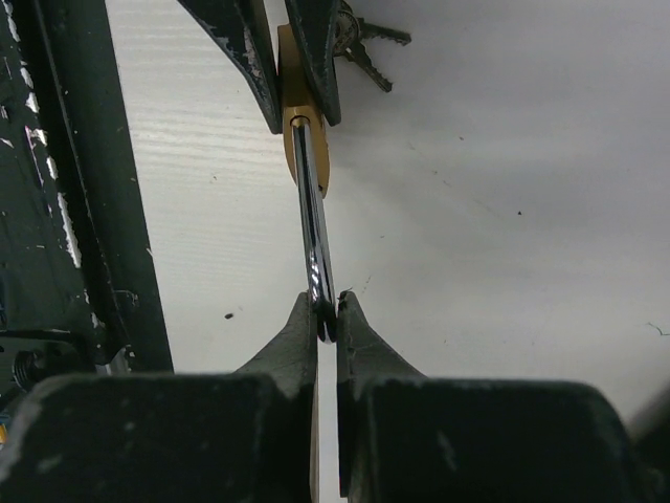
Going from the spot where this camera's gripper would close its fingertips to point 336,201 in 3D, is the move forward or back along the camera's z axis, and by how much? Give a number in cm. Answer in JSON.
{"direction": "forward", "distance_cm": 7.0}

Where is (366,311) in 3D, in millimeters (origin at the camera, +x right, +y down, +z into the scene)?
(20, 36, 249)

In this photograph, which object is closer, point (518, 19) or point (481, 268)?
point (518, 19)

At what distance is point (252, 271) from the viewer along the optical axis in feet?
0.80

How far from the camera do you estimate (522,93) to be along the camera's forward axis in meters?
0.19

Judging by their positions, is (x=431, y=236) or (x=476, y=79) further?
(x=431, y=236)

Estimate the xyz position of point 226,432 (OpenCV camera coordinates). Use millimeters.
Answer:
(-9, 14, 32)

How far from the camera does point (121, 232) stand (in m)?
0.26

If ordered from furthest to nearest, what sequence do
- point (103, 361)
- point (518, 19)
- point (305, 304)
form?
point (103, 361), point (518, 19), point (305, 304)

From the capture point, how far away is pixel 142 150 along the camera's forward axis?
21.6 cm

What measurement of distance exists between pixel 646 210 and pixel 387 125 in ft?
0.46

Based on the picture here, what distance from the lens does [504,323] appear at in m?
0.24

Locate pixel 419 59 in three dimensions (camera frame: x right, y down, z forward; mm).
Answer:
(39, -89, 187)

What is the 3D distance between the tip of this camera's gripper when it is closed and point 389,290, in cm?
9.8

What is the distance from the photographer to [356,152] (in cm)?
20.8

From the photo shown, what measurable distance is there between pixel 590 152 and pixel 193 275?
0.23 metres

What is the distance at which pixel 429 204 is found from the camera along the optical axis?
0.711ft

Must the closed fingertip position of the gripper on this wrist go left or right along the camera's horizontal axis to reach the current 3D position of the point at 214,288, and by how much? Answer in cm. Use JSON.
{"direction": "left", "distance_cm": 7.2}

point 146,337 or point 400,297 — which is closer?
point 400,297

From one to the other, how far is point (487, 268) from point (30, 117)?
0.26 metres

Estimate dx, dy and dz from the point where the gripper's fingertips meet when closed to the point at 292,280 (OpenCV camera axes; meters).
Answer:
(-0.023, -0.001, 0.094)

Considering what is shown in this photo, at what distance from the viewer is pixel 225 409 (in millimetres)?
33

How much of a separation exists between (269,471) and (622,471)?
2.8 centimetres

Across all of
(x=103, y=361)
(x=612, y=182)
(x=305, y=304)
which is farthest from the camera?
(x=103, y=361)

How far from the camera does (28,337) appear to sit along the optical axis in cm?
26.8

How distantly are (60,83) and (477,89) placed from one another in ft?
0.72

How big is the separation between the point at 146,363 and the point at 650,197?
337 millimetres
